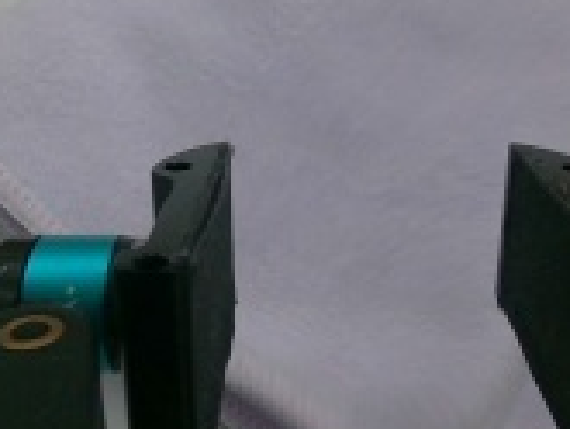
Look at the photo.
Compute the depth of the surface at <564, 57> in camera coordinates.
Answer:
10.1 inches
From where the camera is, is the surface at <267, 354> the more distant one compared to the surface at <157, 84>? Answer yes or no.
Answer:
no
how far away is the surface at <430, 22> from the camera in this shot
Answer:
10.2 inches
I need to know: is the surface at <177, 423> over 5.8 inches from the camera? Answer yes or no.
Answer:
no
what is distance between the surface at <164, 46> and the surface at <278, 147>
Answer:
1.9 inches
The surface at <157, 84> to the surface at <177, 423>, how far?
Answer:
6.2 inches
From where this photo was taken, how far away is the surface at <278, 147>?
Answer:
8.7 inches
